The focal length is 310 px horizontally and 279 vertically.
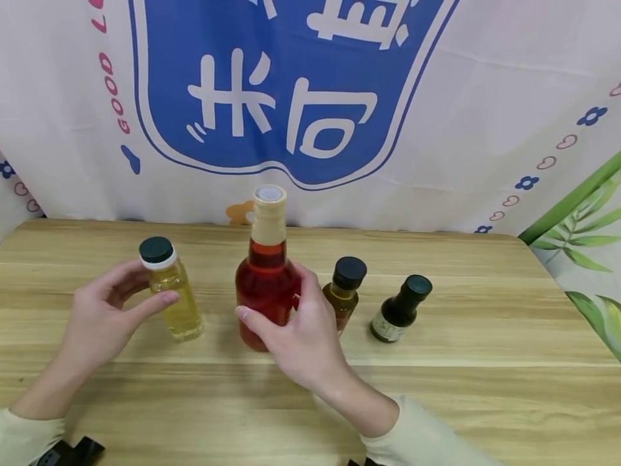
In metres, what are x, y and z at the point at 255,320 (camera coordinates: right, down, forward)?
(-0.059, 0.103, 0.326)

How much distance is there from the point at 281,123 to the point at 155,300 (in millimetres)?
326

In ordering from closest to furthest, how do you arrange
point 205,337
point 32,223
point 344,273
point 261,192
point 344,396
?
1. point 261,192
2. point 344,396
3. point 344,273
4. point 205,337
5. point 32,223

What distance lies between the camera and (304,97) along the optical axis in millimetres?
393

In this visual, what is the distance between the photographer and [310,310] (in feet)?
1.03

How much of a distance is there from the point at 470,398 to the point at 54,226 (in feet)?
2.47

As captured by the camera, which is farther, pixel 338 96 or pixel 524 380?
pixel 524 380

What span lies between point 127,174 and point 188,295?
0.952 ft

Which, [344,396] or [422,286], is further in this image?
[422,286]

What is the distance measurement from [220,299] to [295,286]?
196mm

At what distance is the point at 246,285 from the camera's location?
1.085 feet

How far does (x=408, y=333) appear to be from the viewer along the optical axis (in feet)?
1.60

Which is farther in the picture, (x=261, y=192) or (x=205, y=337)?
(x=205, y=337)

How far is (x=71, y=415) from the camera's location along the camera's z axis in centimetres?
34.4

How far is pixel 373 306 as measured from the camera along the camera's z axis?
1.695ft

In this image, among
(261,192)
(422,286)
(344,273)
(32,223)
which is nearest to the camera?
(261,192)

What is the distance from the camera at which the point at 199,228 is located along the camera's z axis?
609mm

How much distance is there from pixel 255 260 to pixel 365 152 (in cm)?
30.9

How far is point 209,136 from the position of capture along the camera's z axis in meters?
0.45

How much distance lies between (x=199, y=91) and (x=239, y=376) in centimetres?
41.8

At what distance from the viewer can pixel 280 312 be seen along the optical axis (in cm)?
38.2

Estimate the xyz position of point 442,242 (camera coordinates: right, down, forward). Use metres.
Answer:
(0.266, 0.022, 0.651)

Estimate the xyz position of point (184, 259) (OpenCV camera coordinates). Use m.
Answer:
(-0.225, 0.052, 0.540)
